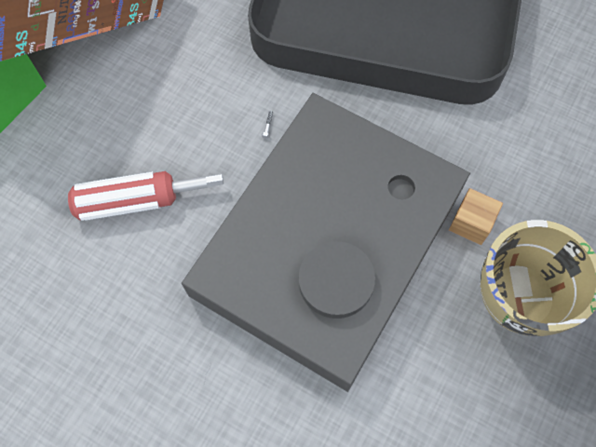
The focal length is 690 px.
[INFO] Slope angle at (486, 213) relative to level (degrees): 0
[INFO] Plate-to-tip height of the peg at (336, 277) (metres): 0.008
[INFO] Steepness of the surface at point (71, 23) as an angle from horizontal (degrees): 90
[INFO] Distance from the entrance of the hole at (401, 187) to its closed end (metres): 0.006
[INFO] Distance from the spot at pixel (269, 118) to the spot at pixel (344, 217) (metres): 0.092
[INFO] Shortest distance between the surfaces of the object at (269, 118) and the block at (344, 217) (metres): 0.014
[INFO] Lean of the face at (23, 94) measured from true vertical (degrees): 0
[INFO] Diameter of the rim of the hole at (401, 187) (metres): 0.016
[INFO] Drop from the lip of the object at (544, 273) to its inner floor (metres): 0.041
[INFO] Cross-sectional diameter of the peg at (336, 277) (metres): 0.041
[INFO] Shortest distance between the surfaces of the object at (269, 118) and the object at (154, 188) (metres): 0.039
